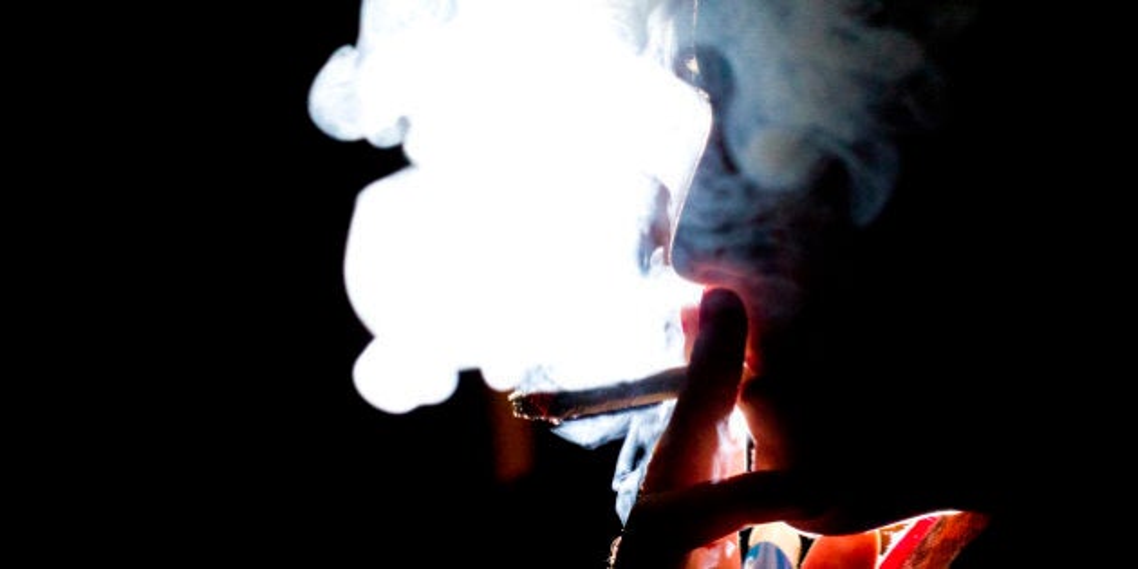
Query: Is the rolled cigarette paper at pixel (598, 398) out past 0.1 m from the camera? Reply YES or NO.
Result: YES
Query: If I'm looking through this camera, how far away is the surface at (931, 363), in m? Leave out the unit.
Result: 0.206
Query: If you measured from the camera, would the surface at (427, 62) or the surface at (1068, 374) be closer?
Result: surface at (1068, 374)
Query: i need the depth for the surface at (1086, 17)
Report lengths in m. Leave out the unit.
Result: 0.191
